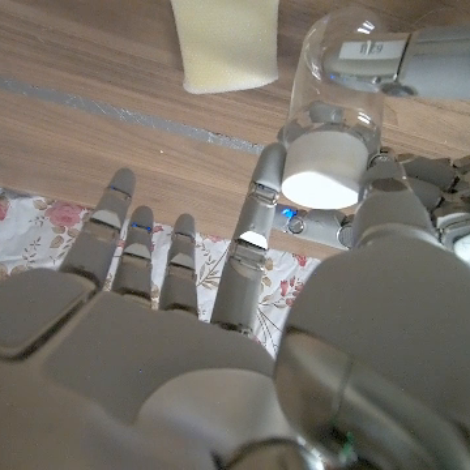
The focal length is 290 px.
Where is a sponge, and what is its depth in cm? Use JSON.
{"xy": [226, 28], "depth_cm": 20.3}
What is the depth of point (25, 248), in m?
0.51
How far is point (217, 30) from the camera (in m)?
0.20
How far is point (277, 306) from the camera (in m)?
0.58
